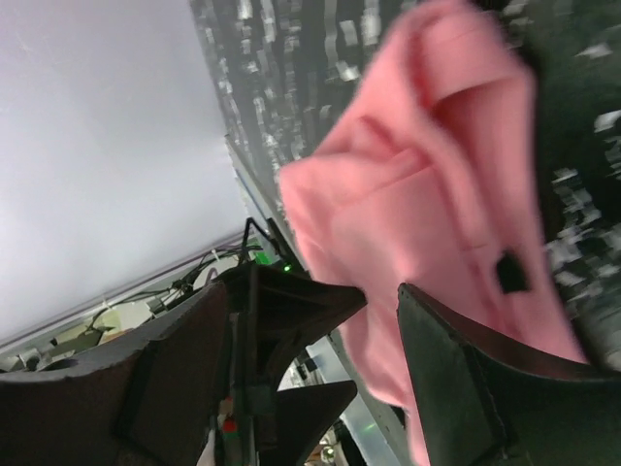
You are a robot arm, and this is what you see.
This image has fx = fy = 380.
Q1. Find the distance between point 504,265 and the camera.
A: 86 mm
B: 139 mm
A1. B

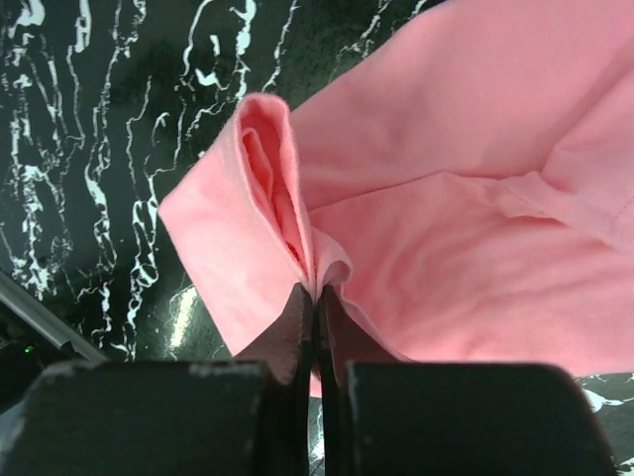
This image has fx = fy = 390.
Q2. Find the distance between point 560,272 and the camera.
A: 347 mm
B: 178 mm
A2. B

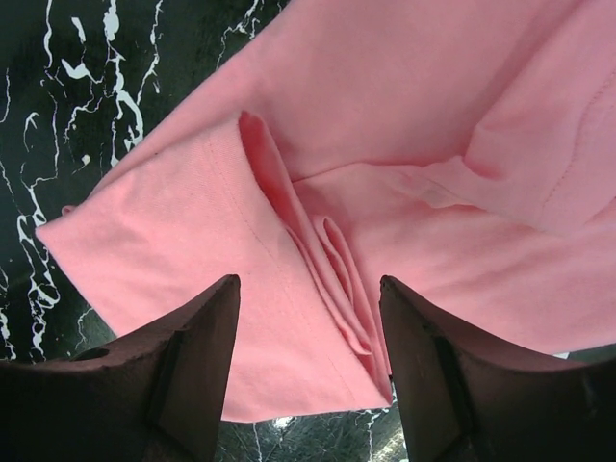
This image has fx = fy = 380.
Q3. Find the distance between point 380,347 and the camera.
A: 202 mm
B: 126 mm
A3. A

